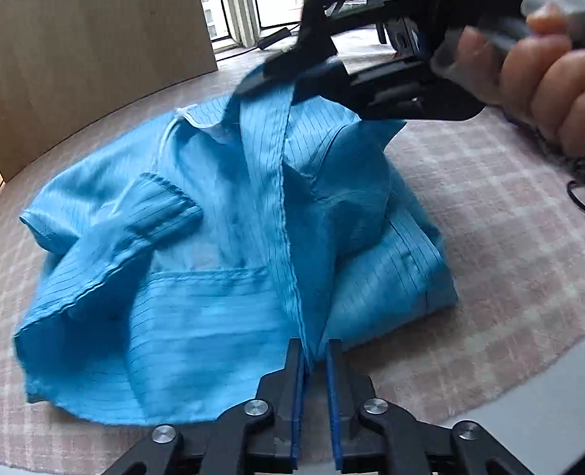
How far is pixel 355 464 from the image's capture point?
59mm

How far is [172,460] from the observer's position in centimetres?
5.4

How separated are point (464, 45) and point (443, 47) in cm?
1.0

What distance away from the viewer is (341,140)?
16.1cm

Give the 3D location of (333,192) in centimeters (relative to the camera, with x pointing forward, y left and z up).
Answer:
(15.4, -2.1, 2.3)

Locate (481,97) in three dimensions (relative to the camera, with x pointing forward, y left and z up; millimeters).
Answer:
(116, -91, 72)

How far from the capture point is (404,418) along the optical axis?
0.066 m

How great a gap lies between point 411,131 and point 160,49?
1.264ft

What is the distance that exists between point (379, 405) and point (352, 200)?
102 mm

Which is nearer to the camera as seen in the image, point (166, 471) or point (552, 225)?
point (166, 471)

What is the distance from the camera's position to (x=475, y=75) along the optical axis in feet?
0.347

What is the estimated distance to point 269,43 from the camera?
447 millimetres

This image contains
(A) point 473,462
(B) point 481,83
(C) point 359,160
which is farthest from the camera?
(C) point 359,160

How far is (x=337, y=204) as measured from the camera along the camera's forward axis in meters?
0.148

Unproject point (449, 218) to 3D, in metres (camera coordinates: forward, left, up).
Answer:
(0.209, -0.120, 0.017)

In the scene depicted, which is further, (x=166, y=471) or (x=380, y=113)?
(x=380, y=113)

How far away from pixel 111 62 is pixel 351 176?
1.471ft

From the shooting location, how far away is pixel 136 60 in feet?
1.203

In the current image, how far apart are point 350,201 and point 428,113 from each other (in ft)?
0.211

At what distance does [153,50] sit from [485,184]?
478 millimetres

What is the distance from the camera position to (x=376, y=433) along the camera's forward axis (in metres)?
0.065

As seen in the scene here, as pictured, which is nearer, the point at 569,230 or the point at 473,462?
the point at 473,462

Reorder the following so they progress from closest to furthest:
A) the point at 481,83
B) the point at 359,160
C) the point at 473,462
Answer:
the point at 473,462 < the point at 481,83 < the point at 359,160
